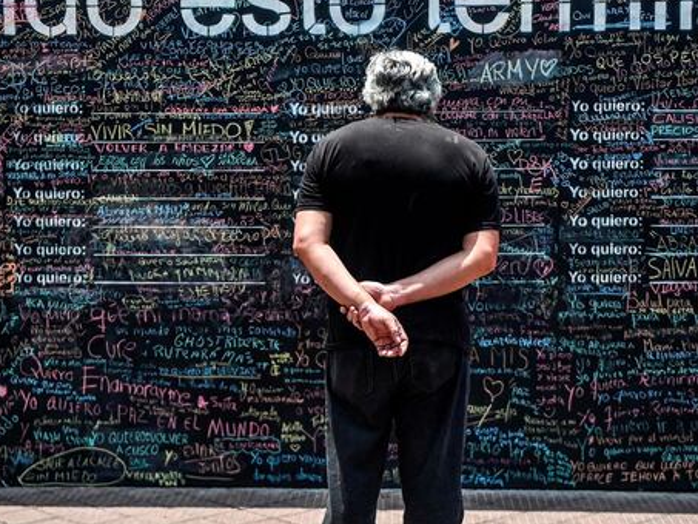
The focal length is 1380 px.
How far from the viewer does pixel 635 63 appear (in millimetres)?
7724

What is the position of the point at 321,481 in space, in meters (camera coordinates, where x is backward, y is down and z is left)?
(-7.90, 1.26, 0.16)

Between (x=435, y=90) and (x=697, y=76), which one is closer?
(x=435, y=90)

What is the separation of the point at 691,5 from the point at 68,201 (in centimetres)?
367

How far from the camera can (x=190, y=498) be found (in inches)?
304

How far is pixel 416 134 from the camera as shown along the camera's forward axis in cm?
526

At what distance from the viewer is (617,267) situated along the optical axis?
775 cm

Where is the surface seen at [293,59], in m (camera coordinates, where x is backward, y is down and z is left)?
(-7.83, -1.14, 0.31)

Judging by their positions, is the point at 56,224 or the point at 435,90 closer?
the point at 435,90

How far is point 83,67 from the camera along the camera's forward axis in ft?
26.0

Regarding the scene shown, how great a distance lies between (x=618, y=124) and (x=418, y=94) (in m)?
2.71

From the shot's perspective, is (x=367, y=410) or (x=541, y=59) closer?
(x=367, y=410)

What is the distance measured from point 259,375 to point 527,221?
1.76 m

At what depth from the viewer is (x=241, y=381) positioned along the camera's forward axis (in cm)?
791

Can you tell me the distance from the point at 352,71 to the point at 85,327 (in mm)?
2111

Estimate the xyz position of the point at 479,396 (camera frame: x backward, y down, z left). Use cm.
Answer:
(-782, 76, -74)

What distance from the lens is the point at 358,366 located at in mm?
5279

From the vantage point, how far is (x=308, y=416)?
789cm

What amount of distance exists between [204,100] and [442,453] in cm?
329

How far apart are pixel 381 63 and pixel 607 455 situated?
334cm

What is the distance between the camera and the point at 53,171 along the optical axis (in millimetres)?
7936
